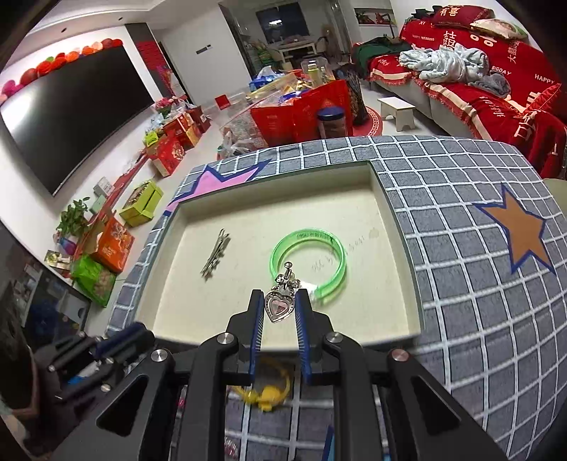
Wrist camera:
**Question:** When you look at this photo, can you tell me which of the two, the spot at (415,259) or the spot at (320,121), is positioned farther away from the camera that took it?
**Answer:** The spot at (320,121) is the more distant one.

**Question:** When you look at this photo, can you tell me which of the two, the spot at (187,82) or the spot at (352,292), is positioned farther away from the camera that took it?
**Answer:** The spot at (187,82) is the more distant one.

**Question:** When you look at this photo, can you tell me which of the two, the spot at (95,195) or the spot at (201,85), is positioned farther away from the camera that took it?
**Answer:** The spot at (201,85) is the more distant one.

**Question:** How much is the distance from the spot at (201,85) to the spot at (187,82)? I need it in inches.
**Answer:** Roughly 13.3 inches in a straight line.

**Question:** Camera-to-spot at (193,215) range? I need it in inches.
**Answer:** The camera is 13.0 inches from the spot at (193,215).

